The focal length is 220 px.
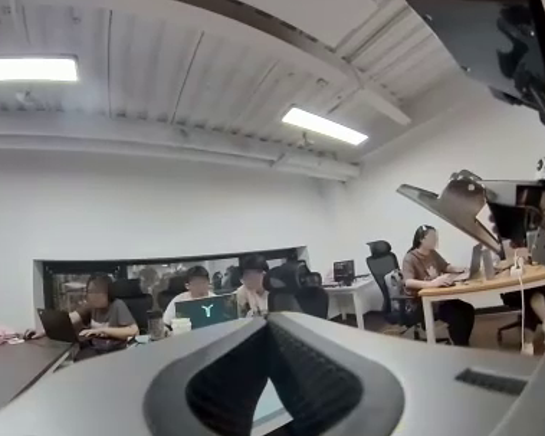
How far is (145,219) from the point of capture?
2.121 m

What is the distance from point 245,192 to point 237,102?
1.164 metres

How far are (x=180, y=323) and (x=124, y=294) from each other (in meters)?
1.131

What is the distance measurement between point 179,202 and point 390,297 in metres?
2.379

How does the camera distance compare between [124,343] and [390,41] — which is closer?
[124,343]

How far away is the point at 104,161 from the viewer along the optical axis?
195.0cm

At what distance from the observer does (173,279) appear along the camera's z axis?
179.8 centimetres

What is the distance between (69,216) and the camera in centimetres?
165.9

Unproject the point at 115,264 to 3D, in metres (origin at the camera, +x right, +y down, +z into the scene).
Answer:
(-1.653, 0.509, 1.948)

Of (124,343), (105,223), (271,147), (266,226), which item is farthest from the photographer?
(266,226)

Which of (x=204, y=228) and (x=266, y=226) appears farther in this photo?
(x=266, y=226)

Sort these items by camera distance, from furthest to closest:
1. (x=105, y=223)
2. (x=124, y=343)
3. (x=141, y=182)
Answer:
(x=141, y=182) > (x=105, y=223) > (x=124, y=343)

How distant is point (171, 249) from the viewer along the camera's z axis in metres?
2.222

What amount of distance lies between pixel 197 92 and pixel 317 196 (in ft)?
8.128

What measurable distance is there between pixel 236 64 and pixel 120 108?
128.9cm

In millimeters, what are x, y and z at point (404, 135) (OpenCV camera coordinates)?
(1896, -1140, 2751)

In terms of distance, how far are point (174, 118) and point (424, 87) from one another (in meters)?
3.081

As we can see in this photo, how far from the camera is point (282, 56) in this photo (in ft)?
4.534

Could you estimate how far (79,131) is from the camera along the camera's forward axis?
1360 mm

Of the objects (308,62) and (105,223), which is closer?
(308,62)

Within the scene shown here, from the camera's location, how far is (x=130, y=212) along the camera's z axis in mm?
2035

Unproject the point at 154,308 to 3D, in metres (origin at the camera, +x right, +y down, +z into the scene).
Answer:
(-1.011, 0.804, 1.656)

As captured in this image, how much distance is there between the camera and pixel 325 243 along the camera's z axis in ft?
11.428
